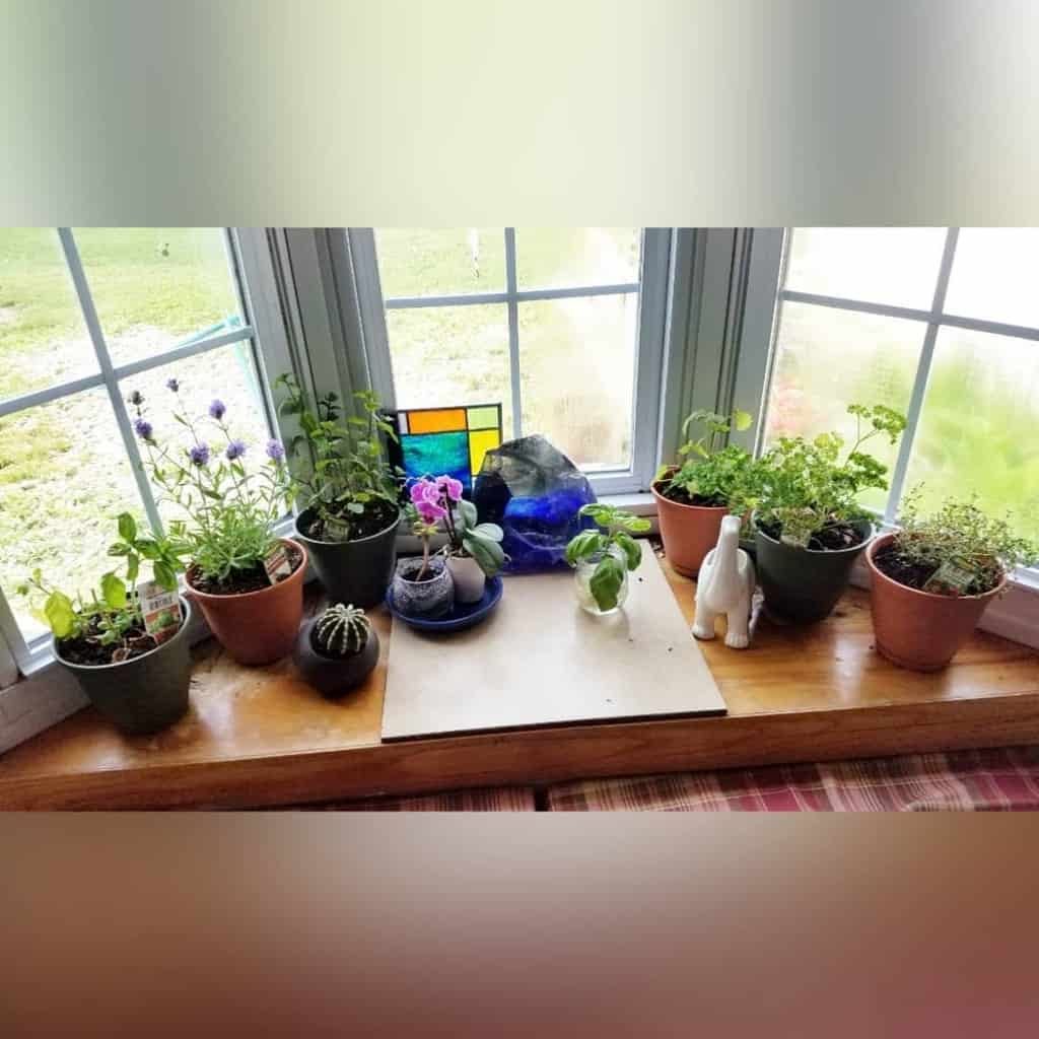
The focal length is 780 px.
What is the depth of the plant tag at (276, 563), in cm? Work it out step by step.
Endpoints: (272, 545), (282, 579)
Actual span: about 5.5 cm
Span in pixels = sqrt((282 - 272)^2 + (579 - 545)^2) = 35 px
Depth = focal length * actual span / span in pixels = 780 * 5.5 / 35 = 122.6 cm
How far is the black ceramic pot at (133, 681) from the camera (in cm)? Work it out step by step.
Endpoints: (58, 662), (190, 608)
Actual span: about 20.2 cm
Span in pixels = sqrt((190 - 58)^2 + (662 - 608)^2) = 143 px
Depth = focal length * actual span / span in pixels = 780 * 20.2 / 143 = 110.2 cm
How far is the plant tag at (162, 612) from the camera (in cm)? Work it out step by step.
Endpoints: (147, 581), (160, 642)
Actual span: about 9.0 cm
Span in pixels = sqrt((160 - 147)^2 + (642 - 581)^2) = 62 px
Depth = focal length * actual span / span in pixels = 780 * 9.0 / 62 = 113.2 cm
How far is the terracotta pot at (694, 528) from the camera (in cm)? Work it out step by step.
Endpoints: (713, 504), (682, 576)
Actual span: about 14.0 cm
Span in pixels = sqrt((713 - 682)^2 + (576 - 504)^2) = 78 px
Depth = focal length * actual span / span in pixels = 780 * 14.0 / 78 = 140.0 cm
